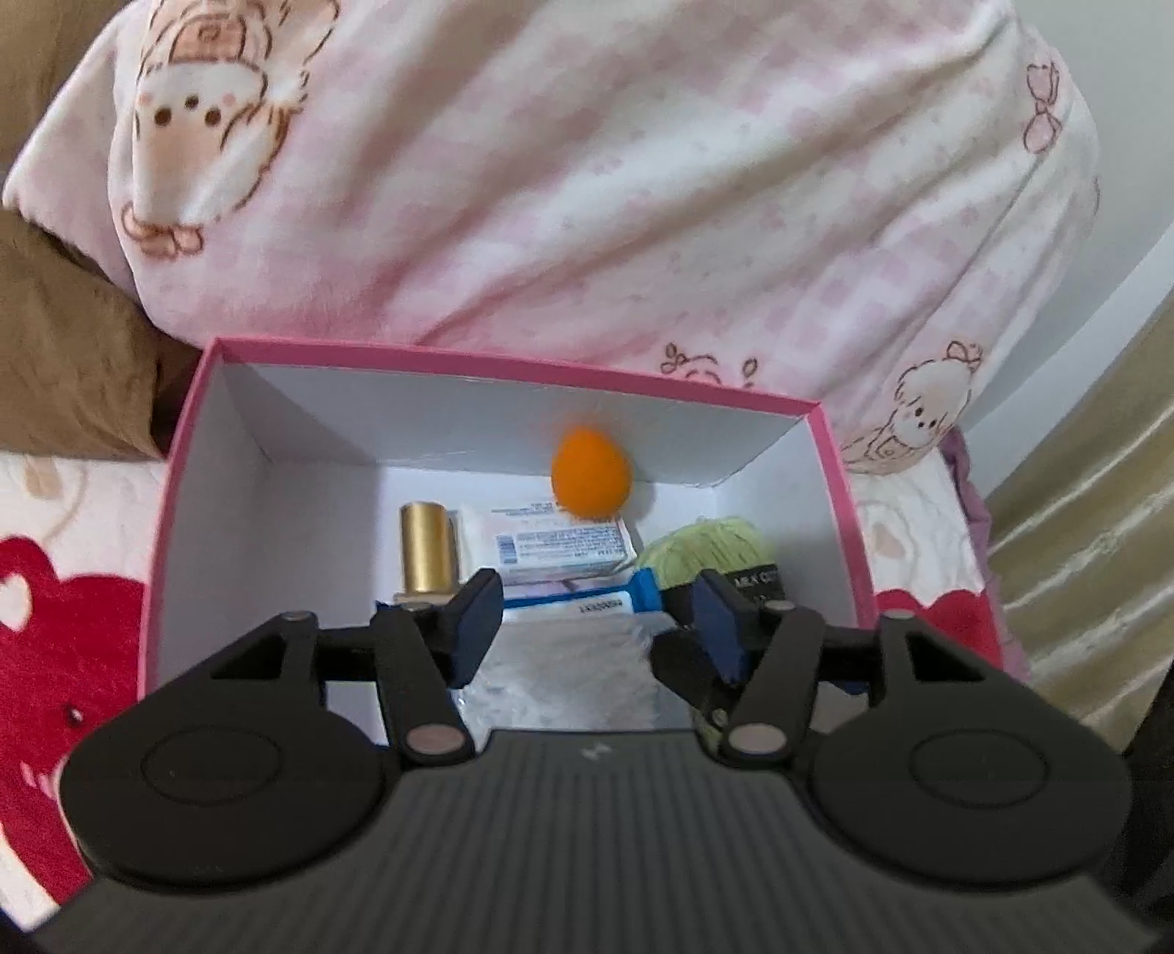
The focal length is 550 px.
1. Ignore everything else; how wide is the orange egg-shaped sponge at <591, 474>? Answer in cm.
~4.6 centimetres.
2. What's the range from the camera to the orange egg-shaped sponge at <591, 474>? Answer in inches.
~11.1 inches.
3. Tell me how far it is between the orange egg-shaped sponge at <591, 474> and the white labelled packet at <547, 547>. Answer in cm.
~4.4 centimetres.
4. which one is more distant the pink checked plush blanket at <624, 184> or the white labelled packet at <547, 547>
The white labelled packet.
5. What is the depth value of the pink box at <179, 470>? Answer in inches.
~6.4 inches.
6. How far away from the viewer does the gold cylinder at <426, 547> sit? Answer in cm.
~26.4 centimetres.
